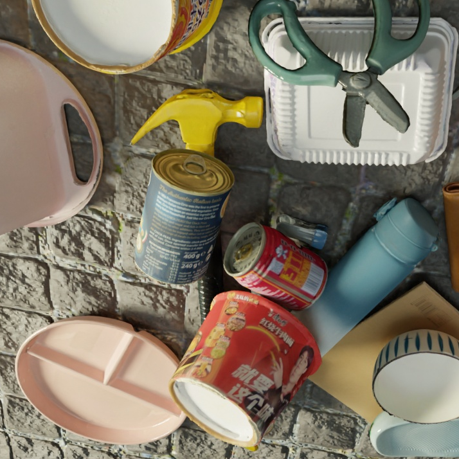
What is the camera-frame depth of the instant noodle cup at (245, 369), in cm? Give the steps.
Opposite edges: (284, 308), (194, 422)
True size across the line of sight ≈ 15.1 cm
Size in pixels = sqrt((284 - 194)^2 + (422 - 308)^2) = 145 px
Focal length ≈ 590 px
Distance from the camera = focal length * true size / size in pixels = 590 * 15.1 / 145 = 61.4 cm
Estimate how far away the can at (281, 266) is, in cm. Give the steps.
Opposite edges: (230, 240), (321, 294)
True size across the line of sight ≈ 10.9 cm
Size in pixels = sqrt((321 - 230)^2 + (294 - 240)^2) = 106 px
Distance from the camera = focal length * true size / size in pixels = 590 * 10.9 / 106 = 60.7 cm
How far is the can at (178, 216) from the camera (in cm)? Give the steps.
Opposite edges: (196, 151), (170, 283)
True size across the line of sight ≈ 12.9 cm
Size in pixels = sqrt((196 - 170)^2 + (283 - 151)^2) = 135 px
Distance from the camera = focal length * true size / size in pixels = 590 * 12.9 / 135 = 56.4 cm
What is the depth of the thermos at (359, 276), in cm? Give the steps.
Opposite edges: (305, 326), (427, 210)
True size across the line of sight ≈ 18.1 cm
Size in pixels = sqrt((427 - 305)^2 + (326 - 210)^2) = 168 px
Distance from the camera = focal length * true size / size in pixels = 590 * 18.1 / 168 = 63.6 cm
